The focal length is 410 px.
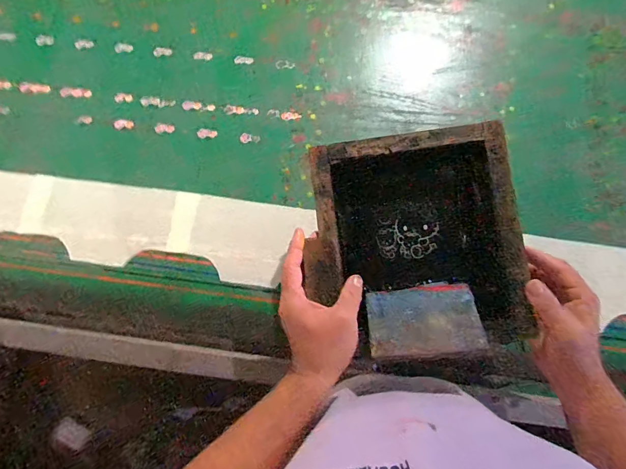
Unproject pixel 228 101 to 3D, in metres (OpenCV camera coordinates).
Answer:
(-0.149, -0.235, 0.717)

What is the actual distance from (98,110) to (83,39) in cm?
14.8

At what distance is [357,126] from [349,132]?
0.017m

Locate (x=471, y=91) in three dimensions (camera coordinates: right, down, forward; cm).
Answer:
(27.8, -25.0, 71.2)

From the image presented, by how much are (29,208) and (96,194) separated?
0.367ft

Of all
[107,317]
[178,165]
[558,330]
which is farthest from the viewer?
[178,165]

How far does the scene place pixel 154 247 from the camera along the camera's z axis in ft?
2.148

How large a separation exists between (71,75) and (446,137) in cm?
66.8

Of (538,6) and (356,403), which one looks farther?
(538,6)

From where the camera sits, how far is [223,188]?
677mm

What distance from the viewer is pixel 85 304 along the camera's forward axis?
25.04 inches

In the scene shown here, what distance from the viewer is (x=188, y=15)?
76.0cm

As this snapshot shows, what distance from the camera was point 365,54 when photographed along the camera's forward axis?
0.732m

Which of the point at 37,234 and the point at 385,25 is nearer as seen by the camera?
the point at 37,234

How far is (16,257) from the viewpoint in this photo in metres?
0.655

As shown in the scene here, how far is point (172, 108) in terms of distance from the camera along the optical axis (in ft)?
2.367

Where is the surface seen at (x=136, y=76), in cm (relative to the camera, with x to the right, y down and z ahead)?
(-31.7, -28.4, 73.0)

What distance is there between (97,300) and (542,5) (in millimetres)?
936

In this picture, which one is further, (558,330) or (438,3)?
(438,3)

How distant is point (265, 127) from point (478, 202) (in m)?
0.379

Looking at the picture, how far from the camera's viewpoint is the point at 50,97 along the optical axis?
0.729 meters

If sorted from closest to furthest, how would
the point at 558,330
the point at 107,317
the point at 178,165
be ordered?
the point at 558,330 → the point at 107,317 → the point at 178,165

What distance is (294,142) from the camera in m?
0.693
